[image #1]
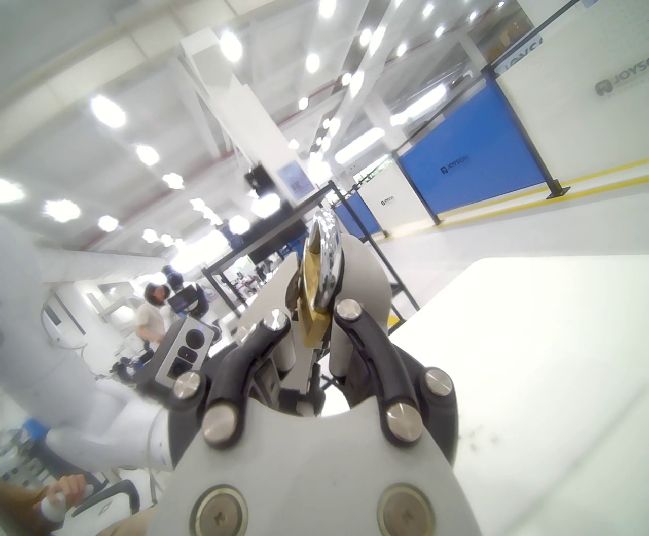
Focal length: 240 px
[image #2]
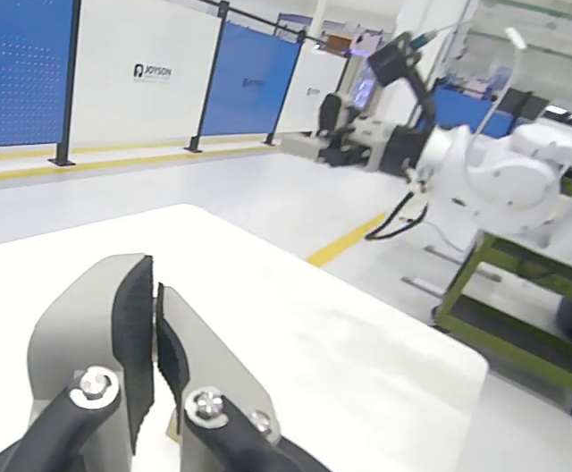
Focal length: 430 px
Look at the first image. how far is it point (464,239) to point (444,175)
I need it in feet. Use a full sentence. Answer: The Euclidean distance from point (464,239) to point (444,175) measures 2.6 ft.
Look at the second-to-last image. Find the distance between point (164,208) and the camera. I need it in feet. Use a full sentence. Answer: The z-distance from the camera to point (164,208) is 17.8 ft.
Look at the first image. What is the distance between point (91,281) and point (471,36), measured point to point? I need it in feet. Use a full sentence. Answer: A straight line from point (91,281) to point (471,36) would be 32.9 ft long.
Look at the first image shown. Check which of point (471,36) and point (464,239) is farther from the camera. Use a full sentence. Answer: Out of point (471,36) and point (464,239), the one further from the camera is point (471,36).
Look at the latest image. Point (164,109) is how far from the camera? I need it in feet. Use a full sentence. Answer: The camera is separated from point (164,109) by 10.8 ft.
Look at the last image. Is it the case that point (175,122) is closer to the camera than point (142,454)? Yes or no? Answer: no
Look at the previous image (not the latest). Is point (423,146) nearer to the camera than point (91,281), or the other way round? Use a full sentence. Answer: For point (91,281) versus point (423,146), closer to the camera is point (423,146).
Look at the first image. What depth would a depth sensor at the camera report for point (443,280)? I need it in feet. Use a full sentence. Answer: Point (443,280) has a depth from the camera of 6.5 ft.
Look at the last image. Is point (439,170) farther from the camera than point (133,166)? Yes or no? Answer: no
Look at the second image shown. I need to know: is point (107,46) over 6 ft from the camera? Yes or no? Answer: yes
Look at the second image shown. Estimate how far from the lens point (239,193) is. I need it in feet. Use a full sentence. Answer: The range from the camera to point (239,193) is 10.0 ft.
